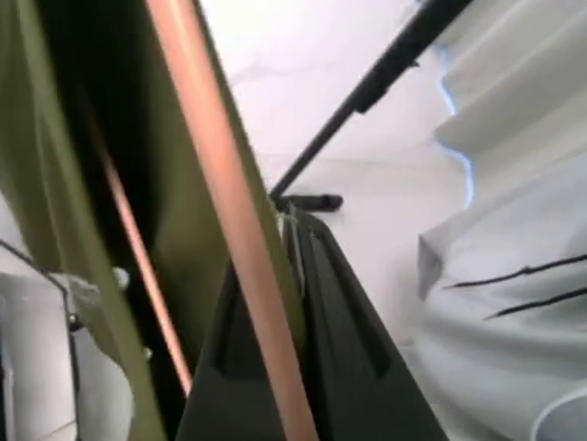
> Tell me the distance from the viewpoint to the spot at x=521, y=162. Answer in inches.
Maybe 55.2 inches.
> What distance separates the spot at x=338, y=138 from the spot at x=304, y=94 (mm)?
Just about 158 millimetres.
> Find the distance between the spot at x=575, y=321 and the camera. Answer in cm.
It's about 40.6 centimetres away.
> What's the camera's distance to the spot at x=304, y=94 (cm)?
Roughly 145.1 centimetres from the viewpoint.
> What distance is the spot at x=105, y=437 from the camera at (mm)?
954 millimetres or so.
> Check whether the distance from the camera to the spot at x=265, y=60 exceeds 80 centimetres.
Yes
